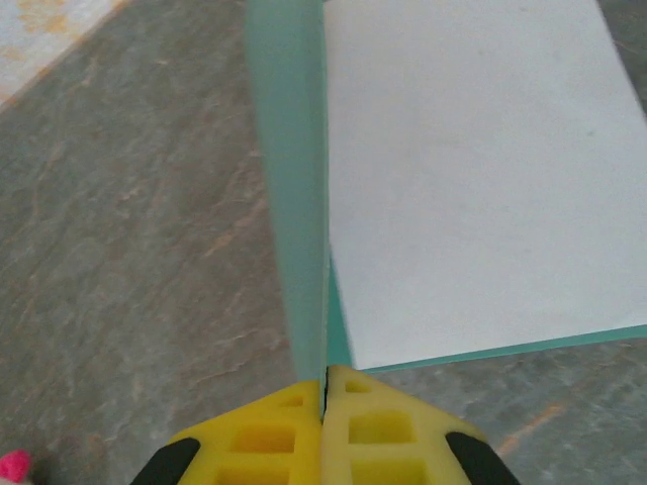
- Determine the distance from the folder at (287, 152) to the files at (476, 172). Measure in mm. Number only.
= 152
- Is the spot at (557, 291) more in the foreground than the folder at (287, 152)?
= Yes.
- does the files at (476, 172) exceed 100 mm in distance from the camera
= Yes.
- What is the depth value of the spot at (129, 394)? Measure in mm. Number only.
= 370
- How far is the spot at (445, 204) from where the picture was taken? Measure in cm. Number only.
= 27.5
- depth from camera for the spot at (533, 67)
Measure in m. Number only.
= 0.264
